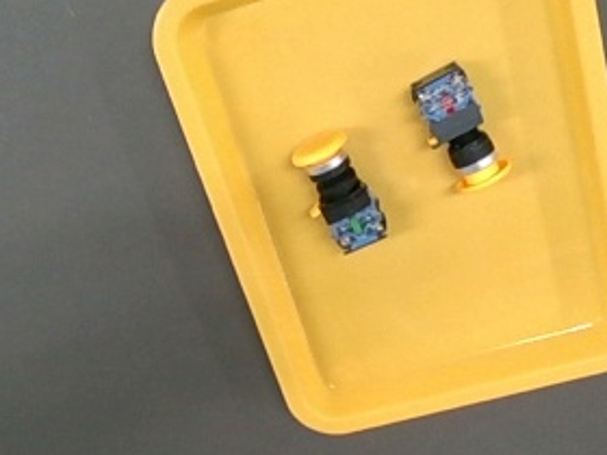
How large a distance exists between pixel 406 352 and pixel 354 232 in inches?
4.64

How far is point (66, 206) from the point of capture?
60.5 centimetres

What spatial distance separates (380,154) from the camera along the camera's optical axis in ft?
1.887

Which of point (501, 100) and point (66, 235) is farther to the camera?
point (66, 235)

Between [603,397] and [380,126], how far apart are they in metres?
0.275

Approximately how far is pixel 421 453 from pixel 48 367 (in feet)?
0.989

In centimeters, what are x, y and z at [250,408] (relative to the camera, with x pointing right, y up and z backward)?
(-4.2, -14.3, -65.4)

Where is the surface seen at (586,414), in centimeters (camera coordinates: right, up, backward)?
(22.1, -14.6, -63.7)

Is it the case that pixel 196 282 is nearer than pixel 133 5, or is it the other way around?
pixel 133 5

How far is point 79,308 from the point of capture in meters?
0.632

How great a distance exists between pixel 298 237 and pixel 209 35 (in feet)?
0.490

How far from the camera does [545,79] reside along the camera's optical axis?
55.1cm

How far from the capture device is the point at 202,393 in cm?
65.2

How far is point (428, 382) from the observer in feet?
2.039

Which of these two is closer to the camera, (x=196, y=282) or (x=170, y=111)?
(x=170, y=111)

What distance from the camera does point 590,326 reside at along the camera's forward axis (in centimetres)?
60.7

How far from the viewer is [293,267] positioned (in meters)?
0.608

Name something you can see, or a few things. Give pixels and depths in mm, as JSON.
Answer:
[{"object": "yellow tray", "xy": [263, 291], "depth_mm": 590}]
